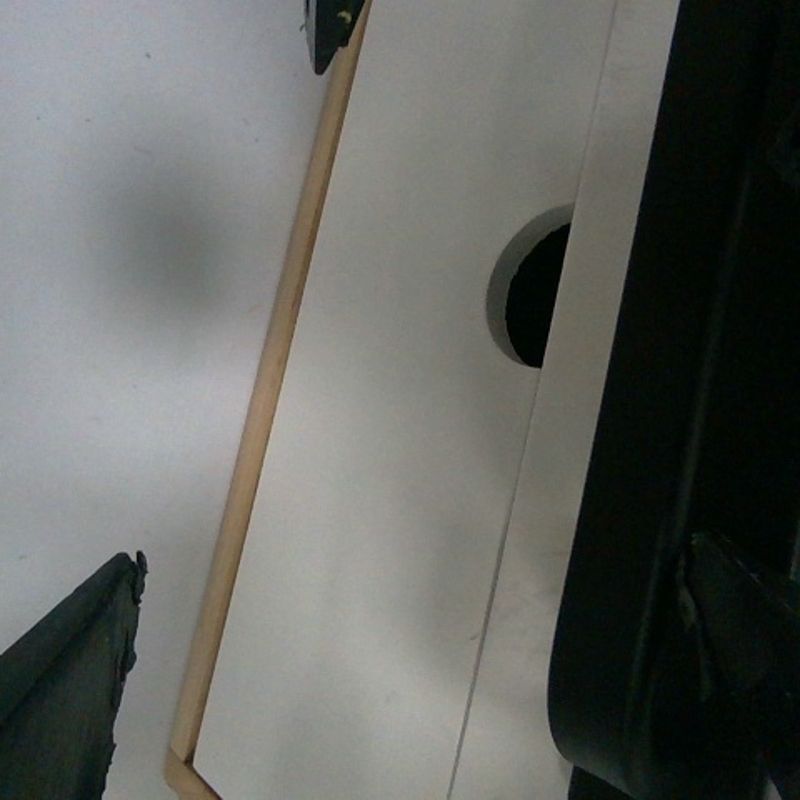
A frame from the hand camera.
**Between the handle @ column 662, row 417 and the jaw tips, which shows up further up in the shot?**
the handle @ column 662, row 417

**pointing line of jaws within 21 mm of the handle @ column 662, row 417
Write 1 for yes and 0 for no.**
0

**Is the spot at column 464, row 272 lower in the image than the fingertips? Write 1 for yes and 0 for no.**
0

